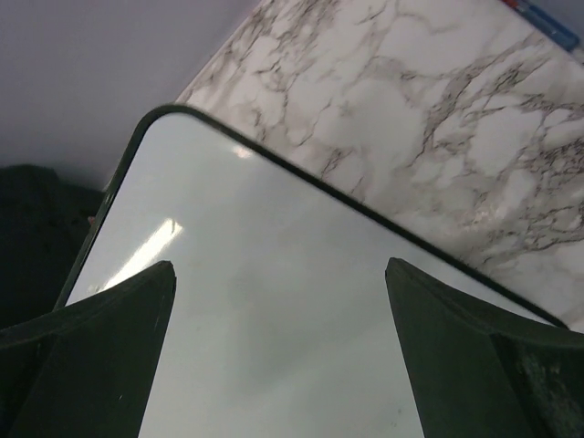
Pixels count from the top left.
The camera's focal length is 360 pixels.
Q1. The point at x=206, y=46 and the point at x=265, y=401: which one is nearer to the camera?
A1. the point at x=265, y=401

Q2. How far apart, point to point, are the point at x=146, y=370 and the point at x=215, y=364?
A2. 4.5 in

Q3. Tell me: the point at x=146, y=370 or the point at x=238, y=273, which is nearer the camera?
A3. the point at x=146, y=370

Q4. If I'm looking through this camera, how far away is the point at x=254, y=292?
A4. 8.4 in

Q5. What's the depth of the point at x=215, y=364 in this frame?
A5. 8.8 in

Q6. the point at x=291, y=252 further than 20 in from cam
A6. nope

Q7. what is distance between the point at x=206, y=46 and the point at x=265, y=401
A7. 14.4 in

